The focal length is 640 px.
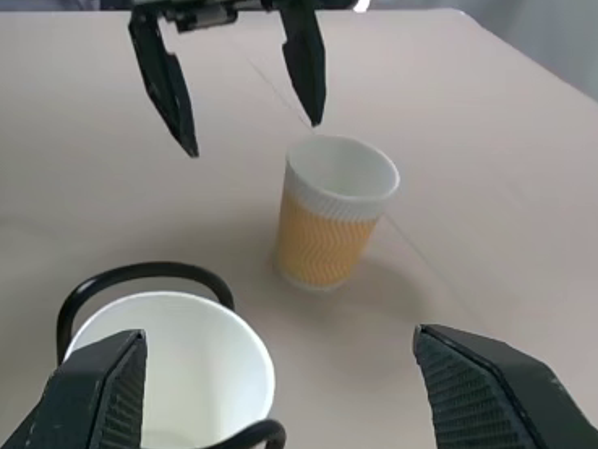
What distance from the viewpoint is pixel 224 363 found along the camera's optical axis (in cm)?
24.6

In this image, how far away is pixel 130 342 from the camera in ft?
0.31

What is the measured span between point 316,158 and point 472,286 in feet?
0.48

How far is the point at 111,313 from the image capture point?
0.24m

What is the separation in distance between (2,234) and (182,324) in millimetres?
218

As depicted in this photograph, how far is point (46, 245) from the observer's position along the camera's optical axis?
0.40 m

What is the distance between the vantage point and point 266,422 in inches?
7.77

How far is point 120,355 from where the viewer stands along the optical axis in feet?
0.28

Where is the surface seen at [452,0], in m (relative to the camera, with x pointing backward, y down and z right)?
(-1.091, -0.359, 0.244)

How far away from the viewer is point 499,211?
558 mm

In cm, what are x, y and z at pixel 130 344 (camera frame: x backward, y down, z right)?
(-9.3, 1.8, -2.5)

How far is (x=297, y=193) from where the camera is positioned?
390mm

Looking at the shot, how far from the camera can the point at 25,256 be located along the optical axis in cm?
39.1

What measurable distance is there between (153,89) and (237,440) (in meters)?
0.20

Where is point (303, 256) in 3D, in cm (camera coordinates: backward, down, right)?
(-41.4, 2.1, 0.2)
